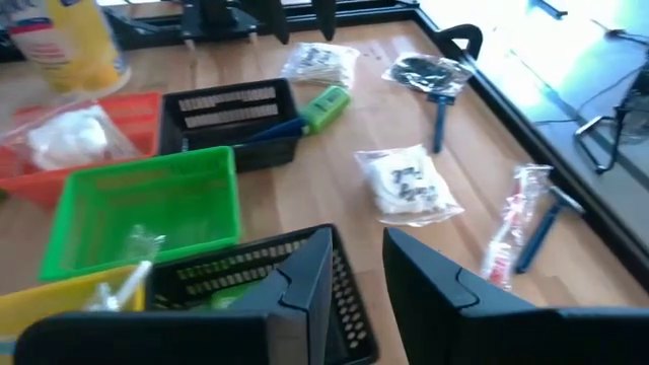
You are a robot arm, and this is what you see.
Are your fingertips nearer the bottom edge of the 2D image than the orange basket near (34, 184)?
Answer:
yes
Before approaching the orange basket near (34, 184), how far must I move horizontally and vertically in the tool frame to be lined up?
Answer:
297 mm to the left, 56 mm down
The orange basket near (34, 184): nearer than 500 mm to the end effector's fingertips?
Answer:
yes
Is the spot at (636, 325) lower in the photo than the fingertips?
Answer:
yes
